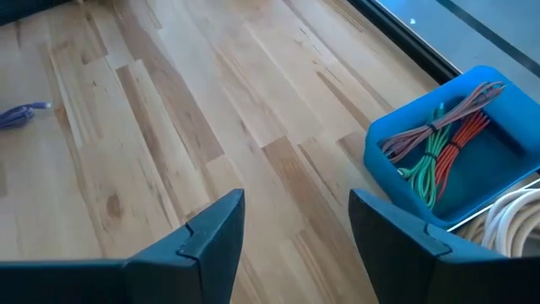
[INFO] the blue bin at [498, 160] horizontal side vs hand: Right.
[INFO] gripper advance to level with the blue bin at [498, 160]: 22.0 cm.
